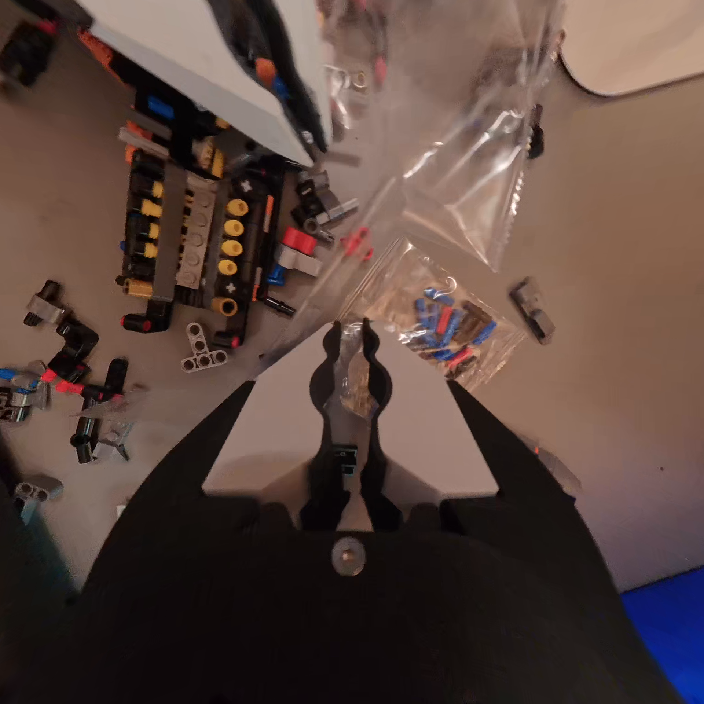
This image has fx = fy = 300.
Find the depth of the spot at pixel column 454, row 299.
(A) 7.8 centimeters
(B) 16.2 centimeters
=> B
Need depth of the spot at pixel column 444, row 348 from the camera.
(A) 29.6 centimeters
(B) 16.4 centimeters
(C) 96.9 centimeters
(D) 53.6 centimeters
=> B
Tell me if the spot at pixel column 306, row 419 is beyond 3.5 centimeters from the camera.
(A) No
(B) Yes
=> B
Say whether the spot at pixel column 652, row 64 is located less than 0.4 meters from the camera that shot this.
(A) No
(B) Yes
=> B
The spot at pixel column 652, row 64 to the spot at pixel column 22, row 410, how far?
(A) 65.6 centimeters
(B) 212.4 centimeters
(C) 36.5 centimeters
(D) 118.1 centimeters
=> C
